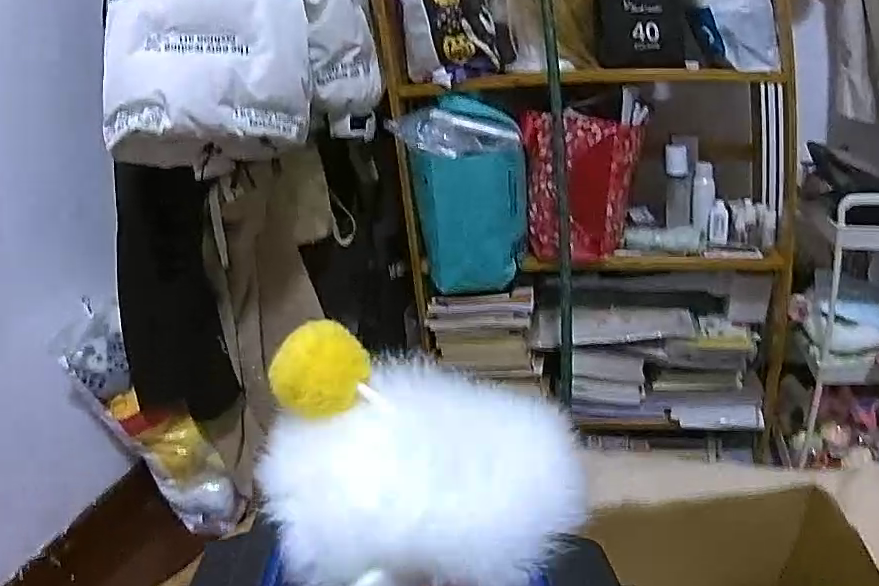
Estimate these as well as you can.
The estimated width of the yellow plush at (314, 373) is 14 mm.
The depth at the white puffer jacket is 697 mm.
The estimated depth of the yellow plush at (314, 373) from the camera is 93 mm.
